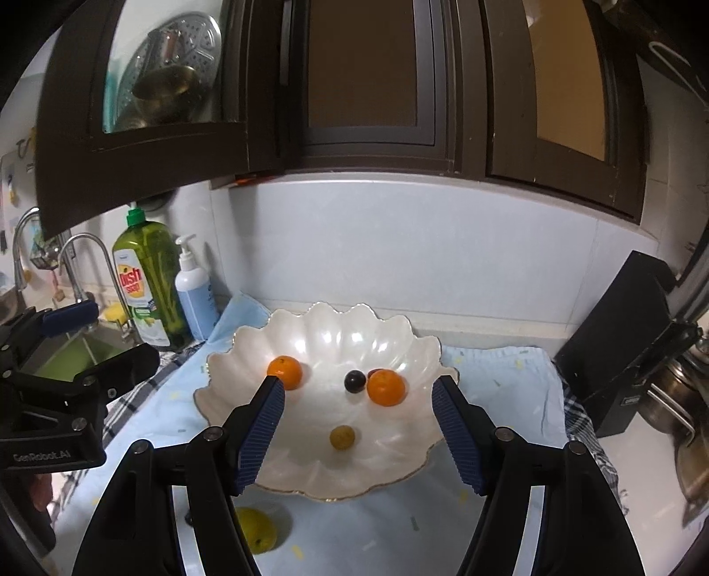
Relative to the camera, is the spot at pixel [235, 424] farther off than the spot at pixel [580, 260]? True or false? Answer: False
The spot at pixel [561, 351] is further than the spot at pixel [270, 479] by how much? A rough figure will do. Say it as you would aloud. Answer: Seventeen centimetres
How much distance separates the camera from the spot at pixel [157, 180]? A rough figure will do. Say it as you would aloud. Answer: Twenty centimetres
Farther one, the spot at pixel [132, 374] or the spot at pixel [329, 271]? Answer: The spot at pixel [329, 271]
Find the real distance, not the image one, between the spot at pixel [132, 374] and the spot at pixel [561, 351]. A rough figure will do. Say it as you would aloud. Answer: Fifty-one centimetres
